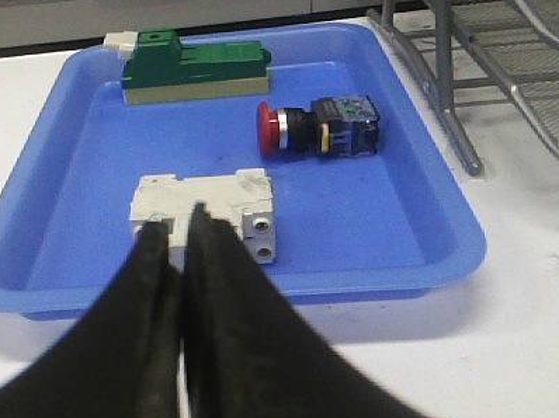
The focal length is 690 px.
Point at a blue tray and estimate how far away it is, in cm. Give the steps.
Location: (374, 227)
Endpoints: (7, 181), (440, 155)
Size in pixels = √((440 − 7)² + (181 − 155)²) = 434 px
Physical size ≈ 26.0 cm
Distance = focal length × physical size / size in pixels = 690 × 26.0 / 434 = 41.3 cm
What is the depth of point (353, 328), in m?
0.330
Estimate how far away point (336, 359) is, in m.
0.076
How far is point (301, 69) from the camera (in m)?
0.584
